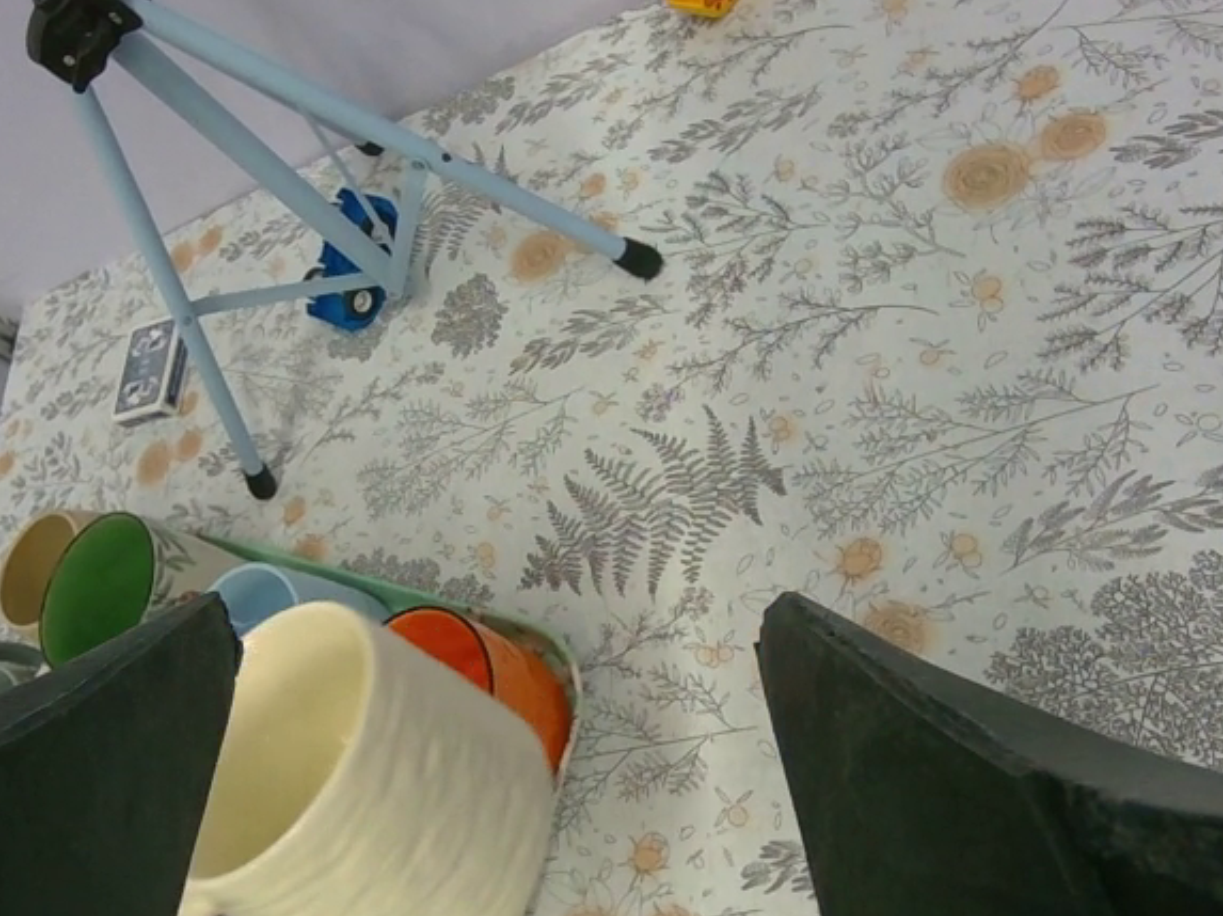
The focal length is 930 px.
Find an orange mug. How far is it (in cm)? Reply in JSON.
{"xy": [506, 671], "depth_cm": 42.5}
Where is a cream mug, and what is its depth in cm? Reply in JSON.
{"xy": [368, 859], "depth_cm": 24.0}
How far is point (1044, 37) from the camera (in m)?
0.473
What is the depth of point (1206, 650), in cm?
35.6
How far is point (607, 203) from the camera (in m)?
0.589
